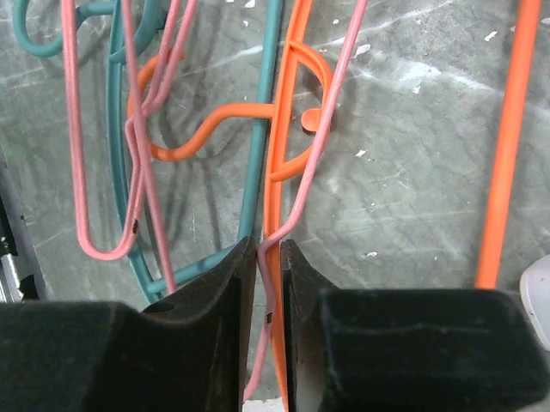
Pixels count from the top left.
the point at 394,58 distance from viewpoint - 0.153 metres
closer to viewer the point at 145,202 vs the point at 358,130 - the point at 358,130
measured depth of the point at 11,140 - 0.245 metres
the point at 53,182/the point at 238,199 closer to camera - the point at 238,199
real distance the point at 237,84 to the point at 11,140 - 0.187 metres
